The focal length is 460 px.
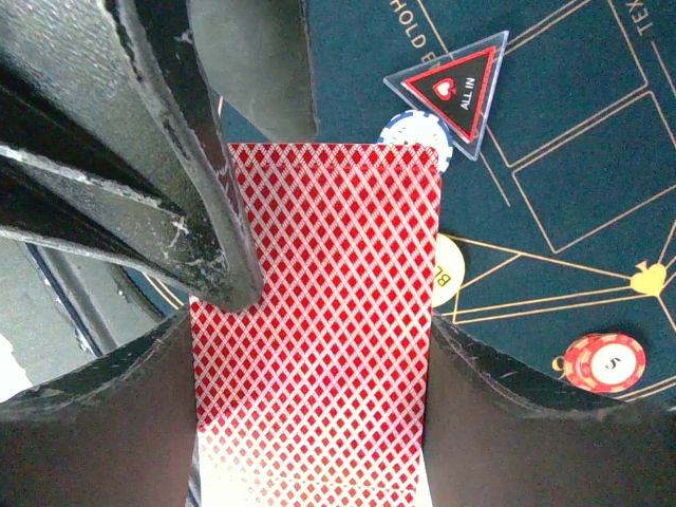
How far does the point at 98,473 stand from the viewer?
67 mm

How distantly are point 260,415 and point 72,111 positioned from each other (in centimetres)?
8.6

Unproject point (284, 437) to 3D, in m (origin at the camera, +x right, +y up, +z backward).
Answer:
(-0.015, -0.050, -0.122)

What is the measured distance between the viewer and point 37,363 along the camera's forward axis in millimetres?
313

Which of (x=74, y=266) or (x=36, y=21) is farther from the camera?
(x=74, y=266)

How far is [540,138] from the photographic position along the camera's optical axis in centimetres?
27.9

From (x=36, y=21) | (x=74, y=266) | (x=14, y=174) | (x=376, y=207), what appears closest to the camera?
(x=36, y=21)

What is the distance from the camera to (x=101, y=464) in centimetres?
6.8

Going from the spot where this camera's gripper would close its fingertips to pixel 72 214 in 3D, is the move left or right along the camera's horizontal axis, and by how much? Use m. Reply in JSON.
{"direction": "left", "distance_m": 0.044}

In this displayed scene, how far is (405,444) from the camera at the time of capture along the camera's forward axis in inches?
4.70

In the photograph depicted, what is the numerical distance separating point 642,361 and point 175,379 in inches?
12.14

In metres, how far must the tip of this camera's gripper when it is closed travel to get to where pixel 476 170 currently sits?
0.18

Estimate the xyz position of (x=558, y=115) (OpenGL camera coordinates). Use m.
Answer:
(0.130, 0.082, -0.276)

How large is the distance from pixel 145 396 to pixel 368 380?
5.5 centimetres

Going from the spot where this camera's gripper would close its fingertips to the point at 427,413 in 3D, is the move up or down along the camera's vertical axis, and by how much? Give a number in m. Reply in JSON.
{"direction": "down", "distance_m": 0.023}

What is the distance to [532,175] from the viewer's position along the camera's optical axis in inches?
11.20

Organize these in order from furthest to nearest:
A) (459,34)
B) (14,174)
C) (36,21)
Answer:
(459,34)
(14,174)
(36,21)

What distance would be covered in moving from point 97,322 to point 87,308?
12 mm

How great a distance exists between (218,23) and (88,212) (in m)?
0.07

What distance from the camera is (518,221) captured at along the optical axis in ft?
0.95

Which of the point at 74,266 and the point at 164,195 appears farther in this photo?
the point at 74,266

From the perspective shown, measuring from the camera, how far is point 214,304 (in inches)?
4.34

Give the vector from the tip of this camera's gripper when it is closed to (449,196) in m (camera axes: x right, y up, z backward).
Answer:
(0.079, 0.053, -0.138)

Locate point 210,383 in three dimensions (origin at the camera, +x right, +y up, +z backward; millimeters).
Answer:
(-34, -35, -120)

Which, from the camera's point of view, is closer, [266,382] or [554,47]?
[266,382]

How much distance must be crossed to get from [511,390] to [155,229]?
72 millimetres

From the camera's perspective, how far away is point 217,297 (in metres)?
0.11
